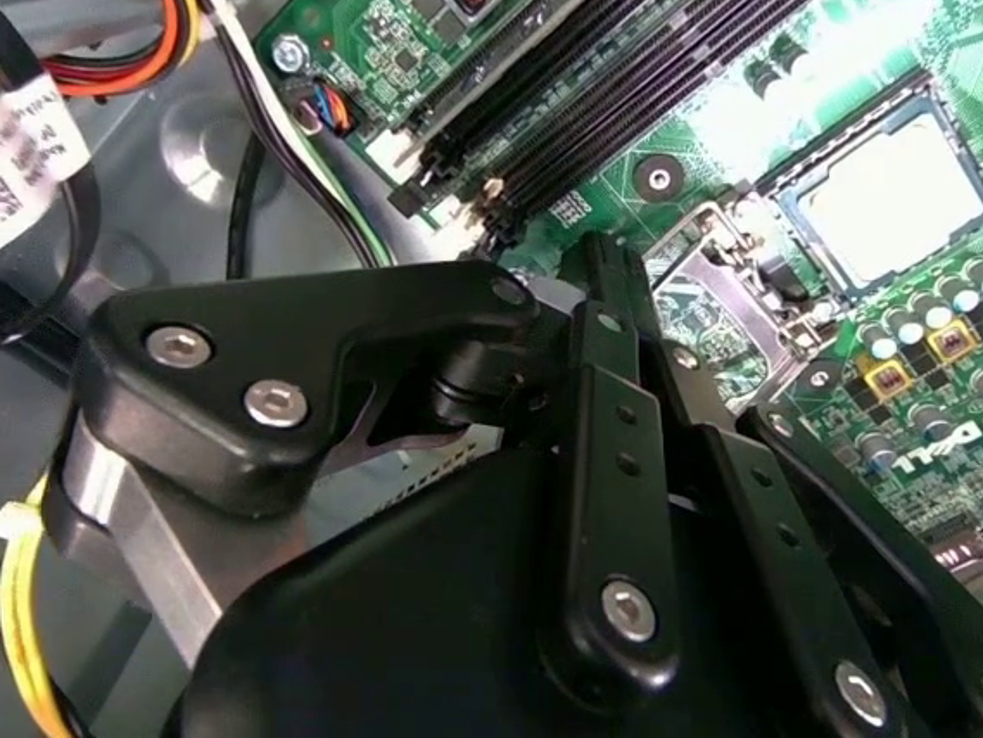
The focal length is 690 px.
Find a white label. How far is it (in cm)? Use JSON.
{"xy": [44, 149], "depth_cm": 8.9}
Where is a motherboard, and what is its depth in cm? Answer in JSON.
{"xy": [831, 111], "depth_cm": 15.3}
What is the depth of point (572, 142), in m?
0.154
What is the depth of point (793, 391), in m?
0.194
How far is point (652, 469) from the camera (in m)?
0.085
